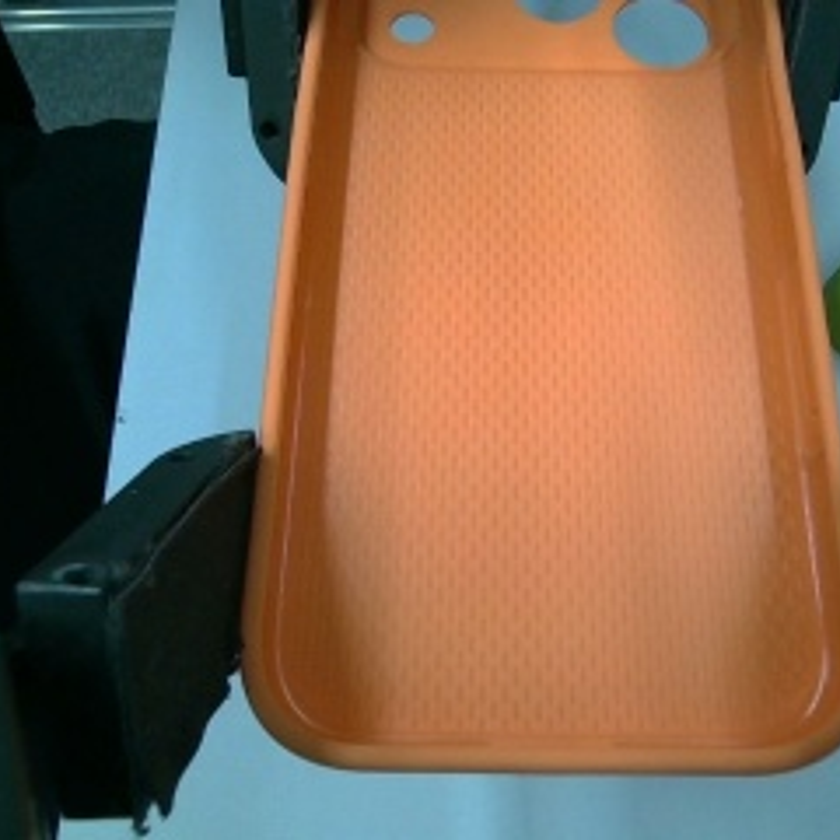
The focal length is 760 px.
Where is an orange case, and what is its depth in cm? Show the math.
Position in the image: (558, 586)
Endpoints: (267, 386), (831, 386)
Size in the image = 831 - 267 = 564 px
True size ≈ 6.7 cm
Depth = focal length · true size / size in the image = 760 · 6.7 / 564 = 9.0 cm
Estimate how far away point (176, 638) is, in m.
0.065
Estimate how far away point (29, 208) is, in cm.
29.1
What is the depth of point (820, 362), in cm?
9.1
